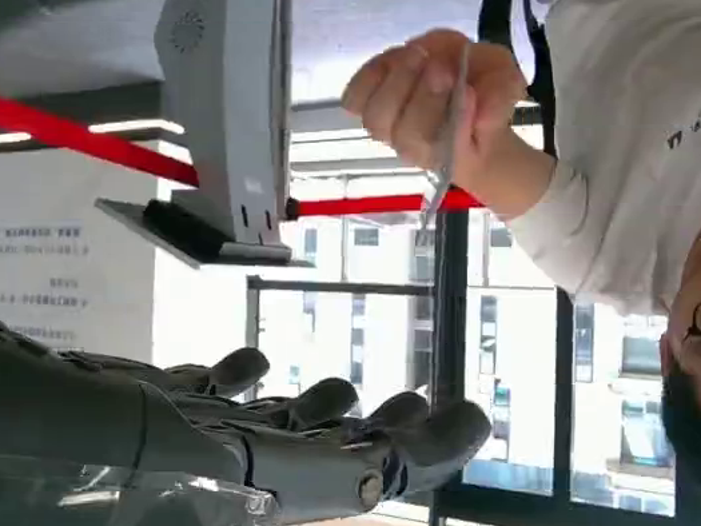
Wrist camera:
Work out how far the spot at pixel 486,367 is from the camera's viewpoint. (in cm) Number only.
=> 322
Please tell me the depth of the spot at pixel 407,335 as seen from the camera. (in cm) Number only.
=> 339
distance from camera to the spot at pixel 580,366, in cm? Number only.
=> 303
Measure the spot at pixel 106,96 to the spot at pixel 580,366, straight line. (in cm) Number only.
=> 289
